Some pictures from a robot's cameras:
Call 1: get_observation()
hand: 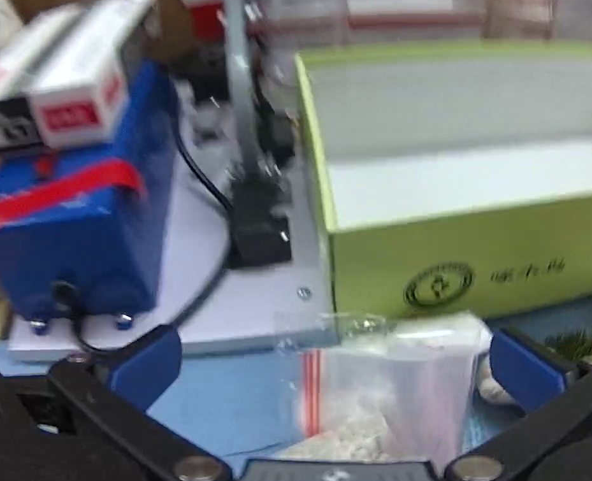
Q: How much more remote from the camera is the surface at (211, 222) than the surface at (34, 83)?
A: About 3.5 inches.
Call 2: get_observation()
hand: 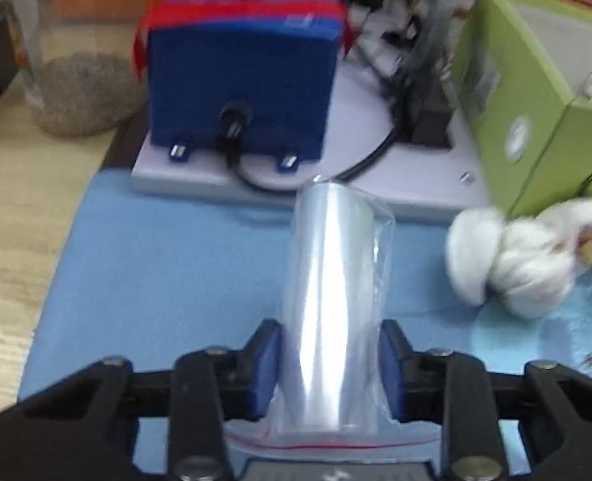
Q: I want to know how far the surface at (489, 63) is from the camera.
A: About 10.3 inches.
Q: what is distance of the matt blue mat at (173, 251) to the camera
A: About 9.2 inches.
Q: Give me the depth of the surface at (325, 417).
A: About 4.7 inches.
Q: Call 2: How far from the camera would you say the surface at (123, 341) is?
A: About 7.9 inches.
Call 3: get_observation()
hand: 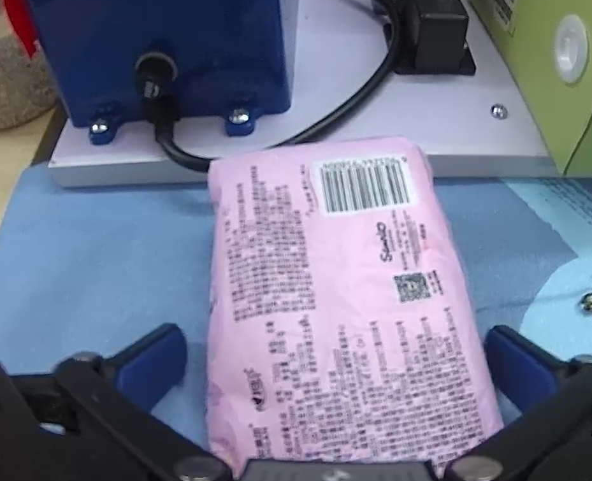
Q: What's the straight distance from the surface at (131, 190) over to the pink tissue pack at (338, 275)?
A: About 4.1 inches.
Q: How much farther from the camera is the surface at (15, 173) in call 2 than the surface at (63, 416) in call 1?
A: 7.1 inches.
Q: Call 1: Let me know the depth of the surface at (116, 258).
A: About 9.3 inches.
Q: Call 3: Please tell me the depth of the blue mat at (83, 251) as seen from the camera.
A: About 6.9 inches.
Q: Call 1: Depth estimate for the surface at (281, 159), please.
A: About 13.2 inches.
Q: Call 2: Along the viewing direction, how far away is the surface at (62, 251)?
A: About 8.9 inches.
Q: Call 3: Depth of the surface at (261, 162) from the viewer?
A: About 5.7 inches.
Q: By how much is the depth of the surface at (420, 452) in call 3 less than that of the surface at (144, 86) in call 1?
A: 7.5 inches.
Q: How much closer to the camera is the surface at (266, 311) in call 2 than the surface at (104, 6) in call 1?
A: 3.3 inches.
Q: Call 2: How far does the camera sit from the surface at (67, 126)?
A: About 11.0 inches.
